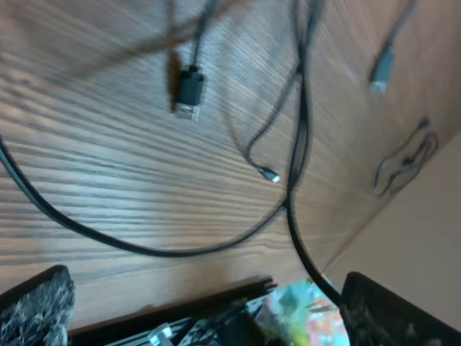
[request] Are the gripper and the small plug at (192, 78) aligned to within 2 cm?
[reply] no
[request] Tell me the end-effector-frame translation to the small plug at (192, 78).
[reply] 0.9 cm left, 4.5 cm up and 9.9 cm forward
